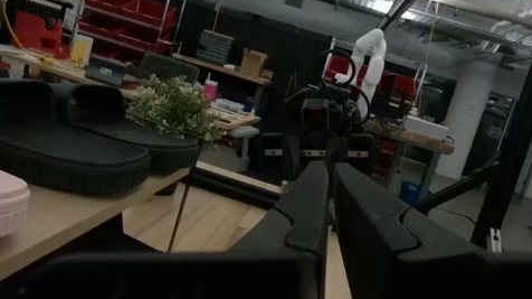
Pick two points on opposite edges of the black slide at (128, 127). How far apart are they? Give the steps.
True span ~ 15.6 cm
Edges: (53, 85), (193, 164)
Apparent span = sqrt((193 - 53)**2 + (164 - 85)**2) = 161 px
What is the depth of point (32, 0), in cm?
239.9
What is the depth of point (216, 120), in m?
0.675
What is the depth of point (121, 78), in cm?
206.4
